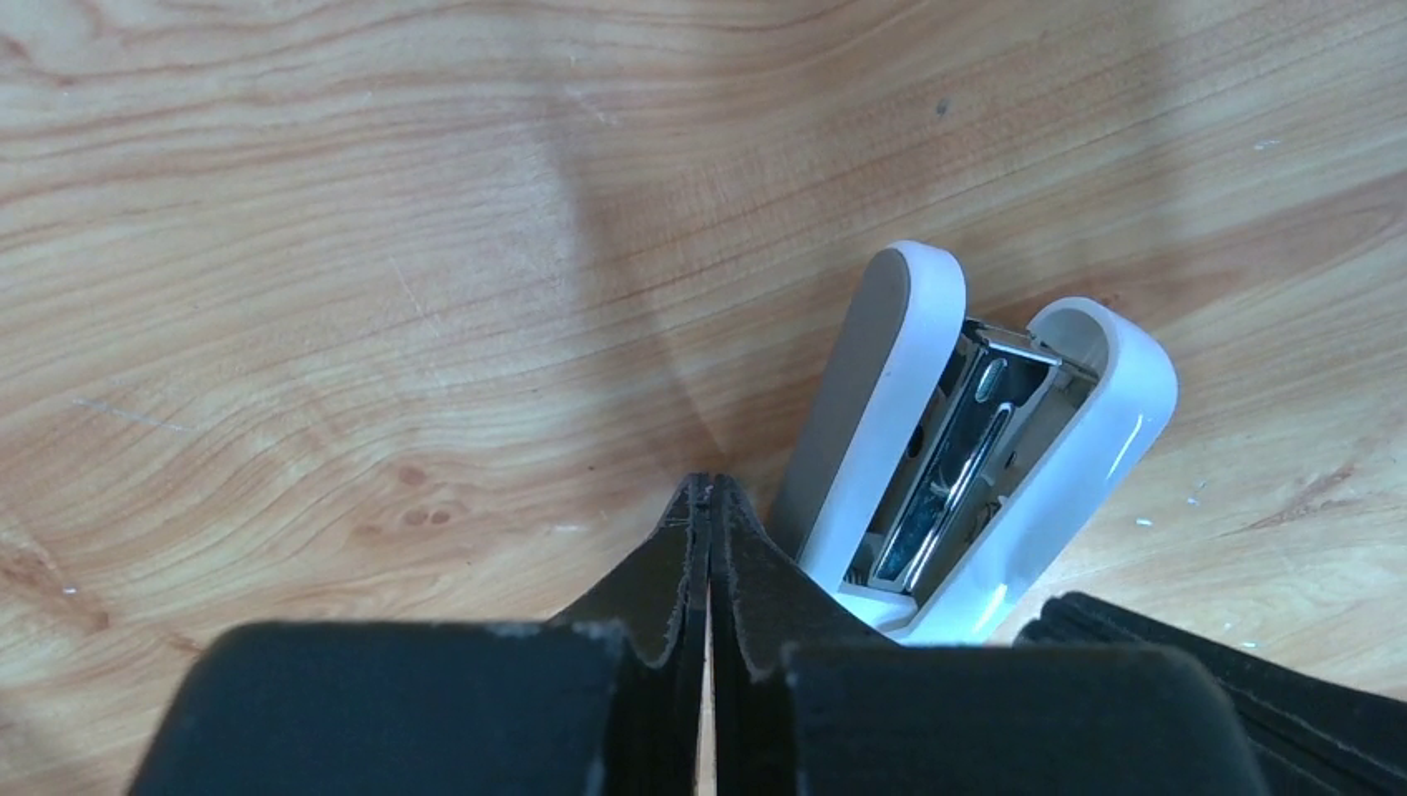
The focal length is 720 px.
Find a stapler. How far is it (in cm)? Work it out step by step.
Position in the image: (979, 430)
Edges: (816, 399), (1095, 510)
Apparent size = sqrt((1095 - 816)**2 + (510 - 399)**2) = 300 px
True size ~ 5.1 cm
Depth = focal length * true size / apparent size = 720 * 5.1 / 300 = 12.2 cm
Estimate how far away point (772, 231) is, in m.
0.13
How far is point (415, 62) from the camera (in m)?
0.11
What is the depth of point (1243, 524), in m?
0.16
